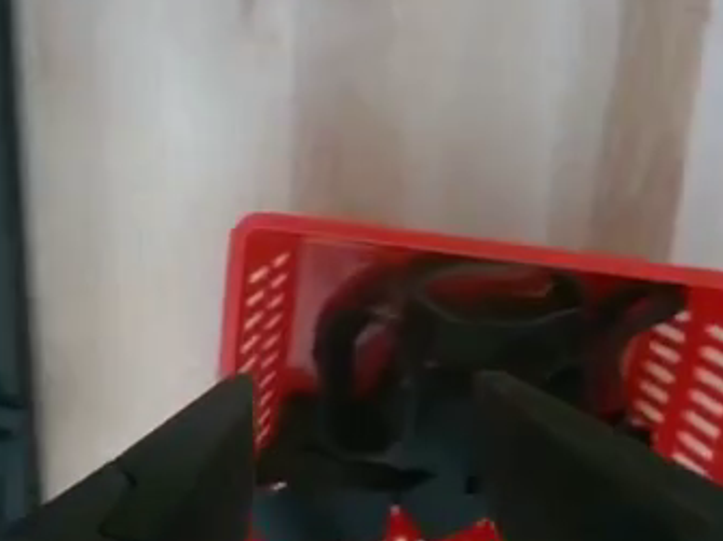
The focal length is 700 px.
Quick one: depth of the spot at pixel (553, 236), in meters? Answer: 0.243 m.
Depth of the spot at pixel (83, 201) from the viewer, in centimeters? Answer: 24.0 cm.
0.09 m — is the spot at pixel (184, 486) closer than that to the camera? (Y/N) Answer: Y.
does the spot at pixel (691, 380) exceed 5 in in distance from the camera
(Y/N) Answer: Y.
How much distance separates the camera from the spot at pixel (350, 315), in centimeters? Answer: 24.3 cm.
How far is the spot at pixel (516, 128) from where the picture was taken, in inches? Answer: 9.3 in.
